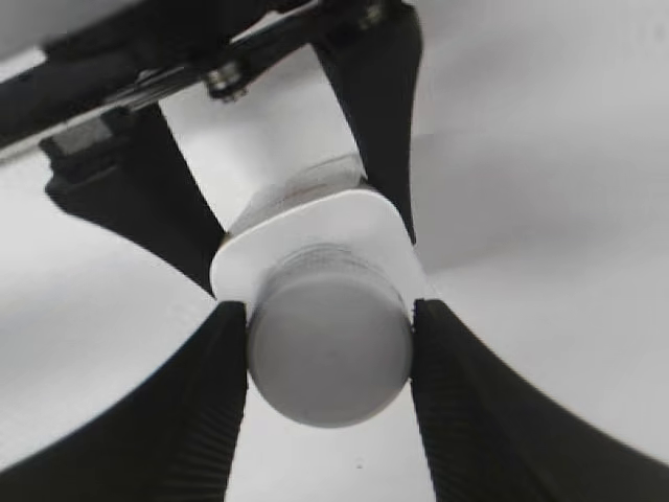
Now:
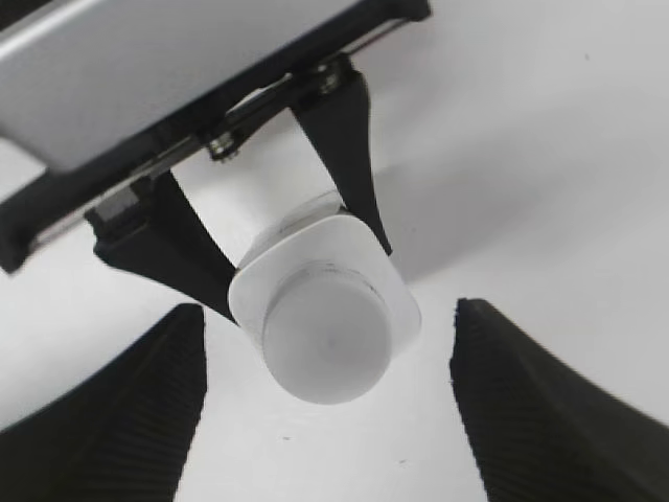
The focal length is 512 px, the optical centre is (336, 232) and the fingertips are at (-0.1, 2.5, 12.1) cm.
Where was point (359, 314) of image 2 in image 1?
[371, 321]
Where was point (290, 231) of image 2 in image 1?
[298, 200]
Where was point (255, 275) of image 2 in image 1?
[247, 250]
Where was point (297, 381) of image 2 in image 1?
[286, 392]
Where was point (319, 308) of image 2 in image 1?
[323, 307]
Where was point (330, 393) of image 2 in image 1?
[325, 414]
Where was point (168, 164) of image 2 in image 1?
[155, 96]
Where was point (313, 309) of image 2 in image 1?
[314, 307]
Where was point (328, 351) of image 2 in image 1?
[328, 365]
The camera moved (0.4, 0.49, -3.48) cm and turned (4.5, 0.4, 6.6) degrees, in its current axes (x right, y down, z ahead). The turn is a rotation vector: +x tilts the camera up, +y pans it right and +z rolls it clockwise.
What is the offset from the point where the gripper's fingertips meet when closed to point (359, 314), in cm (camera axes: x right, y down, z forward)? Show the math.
Match in image 1: (371, 321)
Lens distortion: small
Corrected for the turn = (371, 321) rotated by (-4.5, -0.4, -6.6) degrees = (380, 358)
Shift in y = 358 - 314 = 44 px
Pixels from centre = 358 - 232 = 126 px
Depth = (focal length * move down - pixels from centre * move ahead) / shift = (512 * 0.49 - 126 * (-3.48)) / 44 = (250.88 - (-438.48)) / 44 = 689.36 / 44 = 15.7 cm
Right of the camera = (x - centre x) * depth / focal length = (359 - 336) * 15.7 / 512 = 0.7 cm
Down from the camera = (y - centre y) * depth / focal length = (314 - 232) * 15.7 / 512 = 2.5 cm
From the fingertips = (right, down, depth) - fingertips = (0.7, 2.5, 15.7) - (-0.1, 2.5, 12.1) = (0.8, 0.0, 3.6) cm
Would the fingertips close on that exact spot? no
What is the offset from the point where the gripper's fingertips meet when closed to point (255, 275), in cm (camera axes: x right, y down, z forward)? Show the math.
Match in image 1: (247, 250)
Lens distortion: small
Corrected for the turn = (247, 250) rotated by (-4.5, -0.4, -6.6) degrees = (248, 301)
Shift in y = 301 - 275 = 26 px
Pixels from centre = 301 - 232 = 69 px
Depth = (focal length * move down - pixels from centre * move ahead) / shift = (512 * 0.49 - 69 * (-3.48)) / 26 = (250.88 - (-240.12)) / 26 = 491 / 26 = 18.9 cm
Right of the camera = (x - centre x) * depth / focal length = (255 - 336) * 18.9 / 512 = -3.0 cm
Down from the camera = (y - centre y) * depth / focal length = (275 - 232) * 18.9 / 512 = 1.6 cm
From the fingertips = (right, down, depth) - fingertips = (-3.0, 1.6, 18.9) - (-0.1, 2.5, 12.1) = (-2.9, -0.9, 6.8) cm
Would the fingertips close on that exact spot? no
